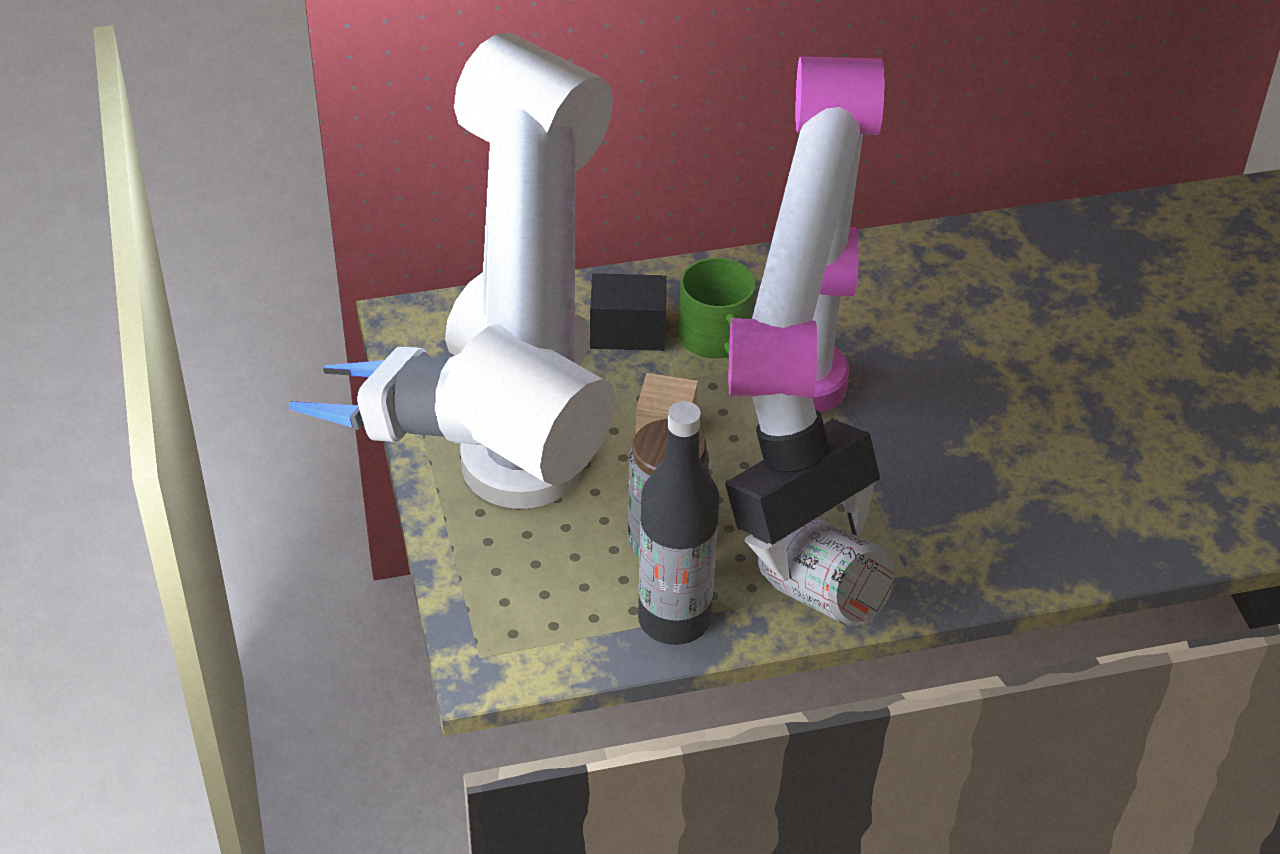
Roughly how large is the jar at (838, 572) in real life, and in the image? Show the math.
Physical size ≈ 11.3 cm
Edge pixels: (786, 546), (887, 598)
Size in the image = √((887 − 786)² + (598 − 546)²) = 114 px
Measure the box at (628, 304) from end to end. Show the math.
Physical size ≈ 8.7 cm
Edge pixels: (627, 349), (629, 274)
Size in the image = √((629 − 627)² + (349 − 274)²) = 75 px
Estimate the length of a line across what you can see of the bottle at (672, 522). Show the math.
Physical size ≈ 7.4 cm
Edge pixels: (641, 521), (717, 524)
Size in the image = √((717 − 641)² + (524 − 521)²) = 76 px
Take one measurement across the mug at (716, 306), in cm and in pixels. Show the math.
Physical size ≈ 11.9 cm
Edge pixels: (714, 358), (718, 258)
Size in the image = √((718 − 714)² + (358 − 258)²) = 100 px
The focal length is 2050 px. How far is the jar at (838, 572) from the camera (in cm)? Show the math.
Depth = focal length × physical size / size in the image = 2050 × 11.3 / 114 = 203.2 cm
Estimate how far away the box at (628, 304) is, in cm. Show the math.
Depth = focal length × physical size / size in the image = 2050 × 8.7 / 75 = 237.8 cm
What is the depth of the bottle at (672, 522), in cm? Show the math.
Depth = focal length × physical size / size in the image = 2050 × 7.4 / 76 = 199.6 cm
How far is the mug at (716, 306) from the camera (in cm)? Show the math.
Depth = focal length × physical size / size in the image = 2050 × 11.9 / 100 = 243.9 cm
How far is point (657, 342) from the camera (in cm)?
238.8
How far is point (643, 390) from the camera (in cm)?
227.0
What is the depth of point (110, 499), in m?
3.150
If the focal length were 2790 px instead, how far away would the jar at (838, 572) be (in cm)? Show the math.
Depth = focal length × physical size / size in the image = 2790 × 11.3 / 114 = 276.6 cm
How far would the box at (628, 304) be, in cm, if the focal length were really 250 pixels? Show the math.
Depth = focal length × physical size / size in the image = 250 × 8.7 / 75 = 29.0 cm
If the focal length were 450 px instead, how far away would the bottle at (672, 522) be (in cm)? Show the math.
Depth = focal length × physical size / size in the image = 450 × 7.4 / 76 = 43.8 cm
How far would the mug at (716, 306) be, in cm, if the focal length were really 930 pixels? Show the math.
Depth = focal length × physical size / size in the image = 930 × 11.9 / 100 = 110.7 cm
